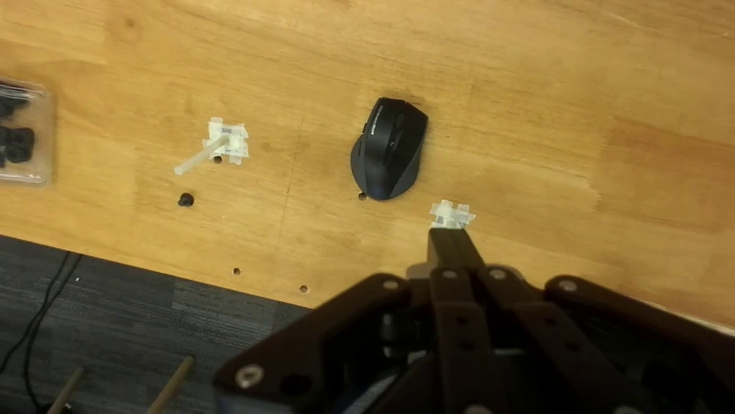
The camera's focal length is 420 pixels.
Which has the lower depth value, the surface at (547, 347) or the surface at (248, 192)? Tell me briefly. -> The surface at (547, 347).
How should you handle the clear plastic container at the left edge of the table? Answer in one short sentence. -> Grip it gently by its sides and keep it level so the dark pieces inside don't spill.
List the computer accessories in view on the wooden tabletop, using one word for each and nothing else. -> Mouse
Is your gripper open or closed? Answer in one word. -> Closed
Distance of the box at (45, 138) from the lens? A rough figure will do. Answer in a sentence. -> I'd estimate 0.45 m.
